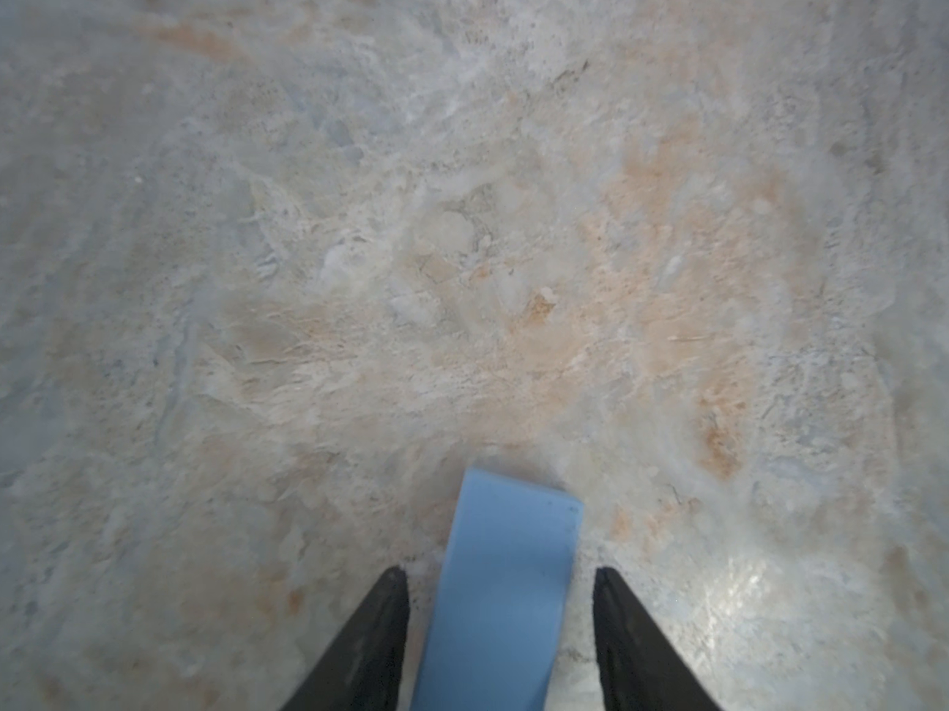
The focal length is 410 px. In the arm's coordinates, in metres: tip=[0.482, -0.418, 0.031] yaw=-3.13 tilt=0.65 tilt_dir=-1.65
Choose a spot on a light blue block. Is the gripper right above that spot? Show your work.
Light blue block: pixel (514, 523)
Going straight down, the gripper lands at: (503, 583)
Error right in the image ~ 0.002 m
Error up in the image ~ 0.014 m
Image right, in the arm's axes = (cos(yaw), sin(yaw)) = (cos(-3.13), sin(-3.13)) = (-1.000, -0.012)
Image up, in the arm's axes = (-sin(yaw), cos(yaw)) = (0.012, -1.000)
Move = error right * image right + error up * image up = 0.002 * (-1.000, -0.012) + 0.014 * (0.012, -1.000) = (-0.002, -0.014) m
Goal = tip + move = (0.482, -0.418) + (-0.002, -0.014) = (0.480, -0.432) m
Distance to move = sqrt((-0.002)**2 + (-0.014)**2) = 0.014 m
Lined up (within 0.02 m)? 0.014 < 0.02, so yes
